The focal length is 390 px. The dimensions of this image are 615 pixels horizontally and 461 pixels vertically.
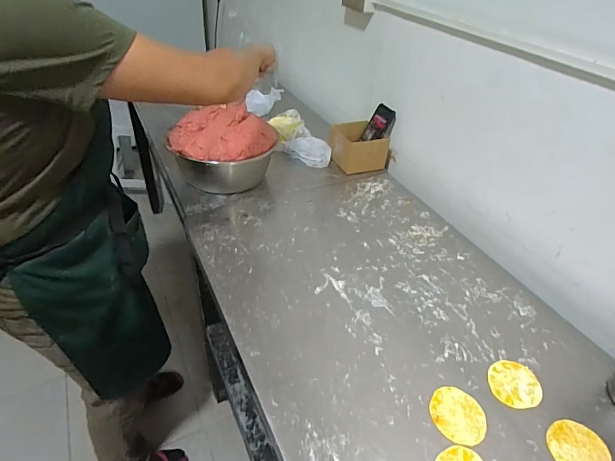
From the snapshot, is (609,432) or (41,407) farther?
(41,407)

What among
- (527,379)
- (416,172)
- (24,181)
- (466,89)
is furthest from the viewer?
(416,172)

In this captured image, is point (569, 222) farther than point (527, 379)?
Yes

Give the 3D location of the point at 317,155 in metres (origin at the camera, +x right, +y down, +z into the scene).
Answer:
(0.032, -0.224, 1.155)

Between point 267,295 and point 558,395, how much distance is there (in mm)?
529

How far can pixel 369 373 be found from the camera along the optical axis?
0.64 m

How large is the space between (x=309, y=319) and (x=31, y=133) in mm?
520

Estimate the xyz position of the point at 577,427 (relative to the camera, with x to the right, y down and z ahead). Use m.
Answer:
(0.416, 0.304, 0.588)

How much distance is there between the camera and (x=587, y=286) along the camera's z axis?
0.74 metres

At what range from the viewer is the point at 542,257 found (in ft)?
2.67

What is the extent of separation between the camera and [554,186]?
75.2cm

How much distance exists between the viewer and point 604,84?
0.64 m

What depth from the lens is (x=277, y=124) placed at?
47.41 inches

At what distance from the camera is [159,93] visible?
0.55 meters

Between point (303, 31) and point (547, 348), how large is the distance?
4.183 feet

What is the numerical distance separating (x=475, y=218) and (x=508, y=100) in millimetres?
283

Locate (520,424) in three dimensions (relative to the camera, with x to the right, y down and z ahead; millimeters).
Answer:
(327, 297, 587)

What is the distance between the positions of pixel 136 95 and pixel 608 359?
2.967 ft

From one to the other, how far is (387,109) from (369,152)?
0.14 m

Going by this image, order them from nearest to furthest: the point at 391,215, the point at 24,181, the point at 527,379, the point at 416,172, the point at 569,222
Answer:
the point at 24,181
the point at 527,379
the point at 569,222
the point at 391,215
the point at 416,172

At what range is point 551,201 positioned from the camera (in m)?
0.77

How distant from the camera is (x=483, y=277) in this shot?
836 mm
